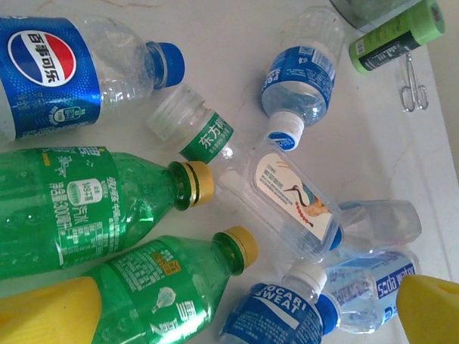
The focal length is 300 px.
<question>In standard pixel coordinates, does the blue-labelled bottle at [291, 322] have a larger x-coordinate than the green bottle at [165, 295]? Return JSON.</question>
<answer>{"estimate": "yes"}</answer>
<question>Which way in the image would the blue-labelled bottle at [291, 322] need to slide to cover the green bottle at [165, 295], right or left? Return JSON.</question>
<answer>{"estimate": "left"}</answer>
